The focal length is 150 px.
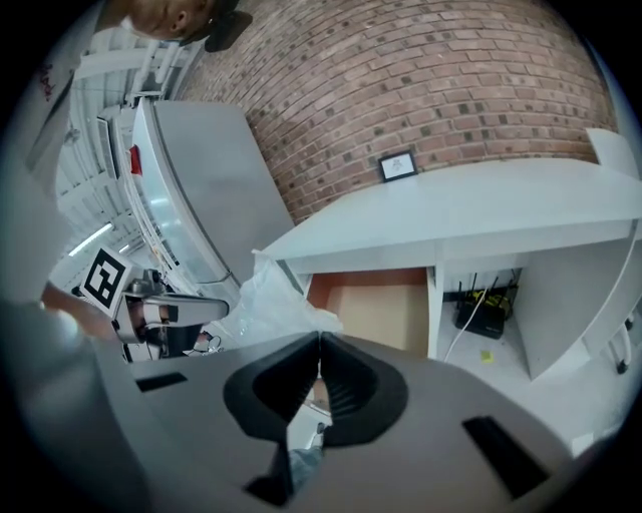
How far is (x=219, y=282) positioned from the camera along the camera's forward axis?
52.3cm

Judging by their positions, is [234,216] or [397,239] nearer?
[397,239]

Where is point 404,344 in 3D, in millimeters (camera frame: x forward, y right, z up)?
(291, 185, -191)

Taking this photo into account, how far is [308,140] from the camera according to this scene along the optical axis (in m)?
0.662

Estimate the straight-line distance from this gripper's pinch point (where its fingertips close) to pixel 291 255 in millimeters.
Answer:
174

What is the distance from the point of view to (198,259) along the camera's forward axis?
50.7 centimetres

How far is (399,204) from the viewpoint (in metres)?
0.282

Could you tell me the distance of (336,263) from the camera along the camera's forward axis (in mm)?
296

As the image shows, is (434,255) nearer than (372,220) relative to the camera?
Yes

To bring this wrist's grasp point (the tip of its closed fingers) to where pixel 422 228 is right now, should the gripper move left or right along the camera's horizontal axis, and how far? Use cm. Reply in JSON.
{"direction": "right", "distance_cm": 13.1}

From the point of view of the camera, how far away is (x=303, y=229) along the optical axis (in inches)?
15.42

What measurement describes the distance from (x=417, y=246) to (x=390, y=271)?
14.7cm

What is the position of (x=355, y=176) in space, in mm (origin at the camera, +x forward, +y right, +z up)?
(681, 165, 398)

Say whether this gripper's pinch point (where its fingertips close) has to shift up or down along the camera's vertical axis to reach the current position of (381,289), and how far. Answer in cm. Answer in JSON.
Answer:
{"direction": "down", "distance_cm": 2.9}

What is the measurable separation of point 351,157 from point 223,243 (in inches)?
26.71

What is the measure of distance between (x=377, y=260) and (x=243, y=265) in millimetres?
552

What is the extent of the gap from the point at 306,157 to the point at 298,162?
0.058m

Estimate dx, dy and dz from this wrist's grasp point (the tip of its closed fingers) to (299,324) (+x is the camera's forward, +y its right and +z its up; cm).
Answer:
(1.2, -1.1, -0.1)

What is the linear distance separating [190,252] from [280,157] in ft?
2.261

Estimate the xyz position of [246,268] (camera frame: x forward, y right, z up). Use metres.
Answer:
(0.612, -0.321, -0.040)

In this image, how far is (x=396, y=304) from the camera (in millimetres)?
348

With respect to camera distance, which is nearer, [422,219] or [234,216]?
[422,219]

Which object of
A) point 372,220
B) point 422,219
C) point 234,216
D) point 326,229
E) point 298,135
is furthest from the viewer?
point 298,135

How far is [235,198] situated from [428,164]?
85.3cm

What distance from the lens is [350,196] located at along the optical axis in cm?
63.1

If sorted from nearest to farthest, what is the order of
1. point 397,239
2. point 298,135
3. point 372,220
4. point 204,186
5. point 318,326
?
point 318,326 < point 397,239 < point 372,220 < point 204,186 < point 298,135

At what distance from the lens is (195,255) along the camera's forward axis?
0.508 meters
